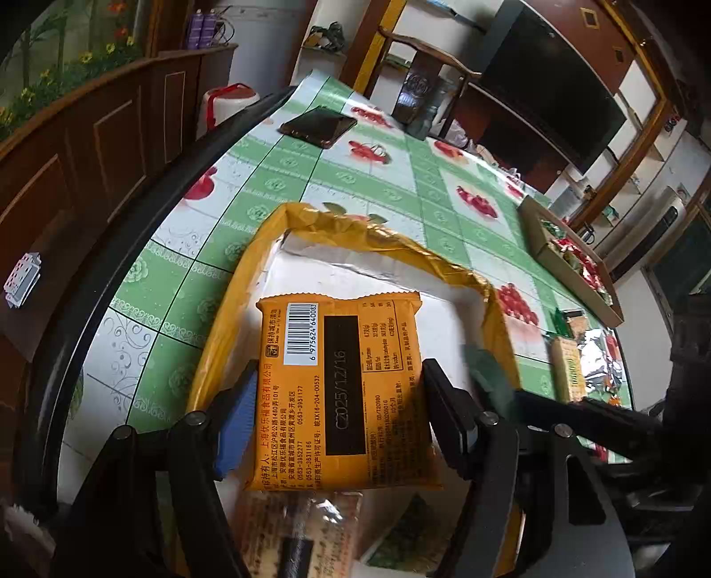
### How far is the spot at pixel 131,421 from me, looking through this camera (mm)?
Approximately 106 millimetres.

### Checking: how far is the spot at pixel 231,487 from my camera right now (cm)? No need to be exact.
Approximately 11 centimetres.

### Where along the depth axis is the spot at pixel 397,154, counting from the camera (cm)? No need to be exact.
Approximately 40 centimetres.

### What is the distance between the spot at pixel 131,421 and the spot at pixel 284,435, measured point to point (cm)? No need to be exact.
Approximately 10 centimetres.

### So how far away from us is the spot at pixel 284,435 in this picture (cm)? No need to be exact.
Approximately 9 centimetres.

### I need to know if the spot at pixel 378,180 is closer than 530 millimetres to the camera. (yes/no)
Yes.

